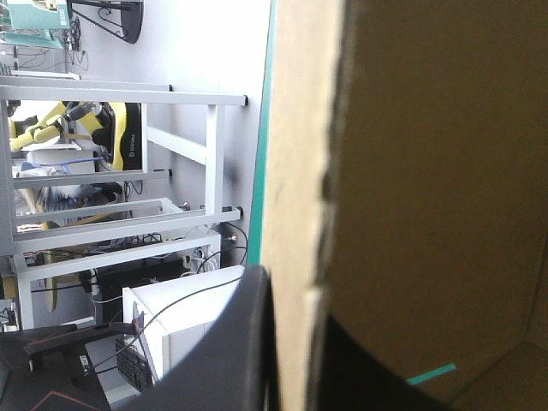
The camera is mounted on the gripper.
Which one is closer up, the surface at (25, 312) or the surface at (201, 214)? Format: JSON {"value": "surface at (25, 312)"}
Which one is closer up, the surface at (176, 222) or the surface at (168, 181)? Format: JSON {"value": "surface at (176, 222)"}
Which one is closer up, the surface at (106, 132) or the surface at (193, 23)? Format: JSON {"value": "surface at (193, 23)"}
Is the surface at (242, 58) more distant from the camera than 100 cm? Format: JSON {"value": true}
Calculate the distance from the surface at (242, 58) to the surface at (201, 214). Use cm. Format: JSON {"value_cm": 89}
